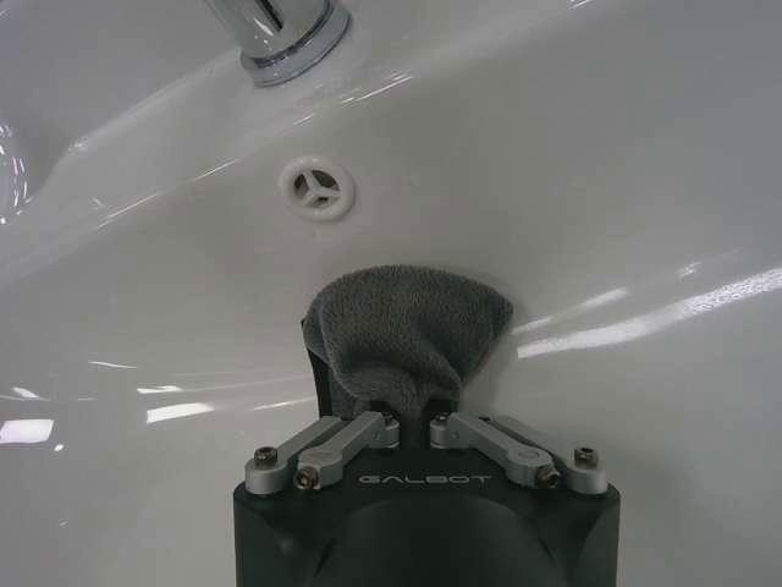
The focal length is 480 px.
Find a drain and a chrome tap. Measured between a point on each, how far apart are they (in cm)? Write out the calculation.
Drain: at (315, 186), depth: about 18.2 cm
Chrome tap: at (284, 37), depth: about 18.4 cm
Difference in the image plane: about 6.0 cm
Depth difference = 18.4 - 18.2 = 0.2 cm
Distance = sqrt(difference in the image plane^2 + depth difference^2) = sqrt(6.0^2 + 0.2^2) = 6.0 cm
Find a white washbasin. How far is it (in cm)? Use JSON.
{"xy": [574, 155], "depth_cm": 16.0}
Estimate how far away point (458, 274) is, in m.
0.20
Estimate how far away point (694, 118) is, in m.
0.16
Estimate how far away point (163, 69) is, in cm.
25.1
